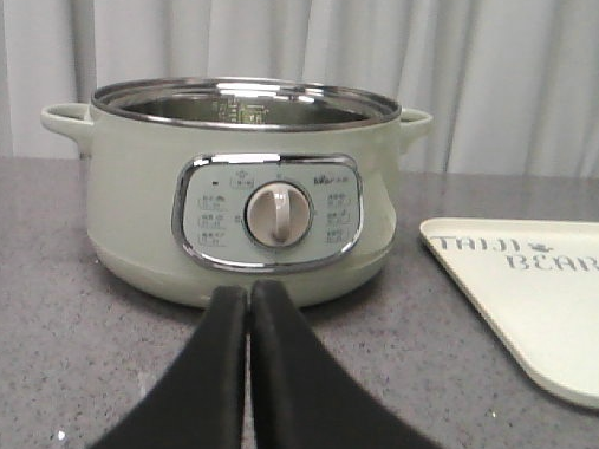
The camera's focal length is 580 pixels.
Straight-line range from the fingertips to the electric pot at (229, 181): 23.0 centimetres.
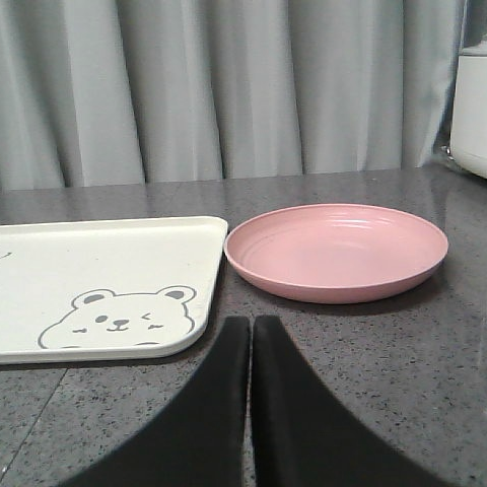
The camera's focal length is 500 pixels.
Straight-line range from the fingertips to the tray at (109, 289): 35.0 centimetres.
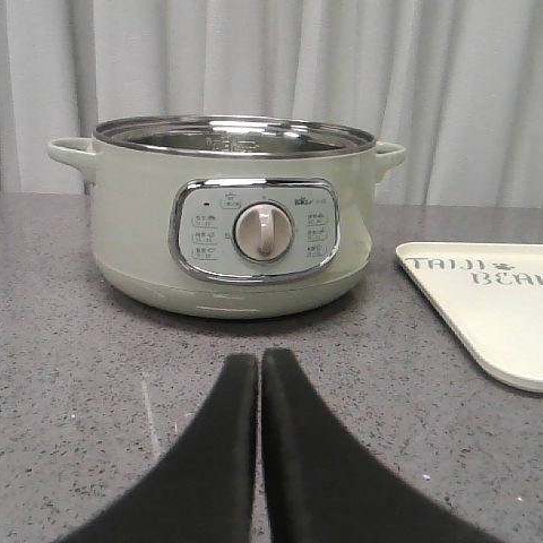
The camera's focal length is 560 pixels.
Straight-line range from the fingertips to the electric pot at (229, 217): 25.9 centimetres.
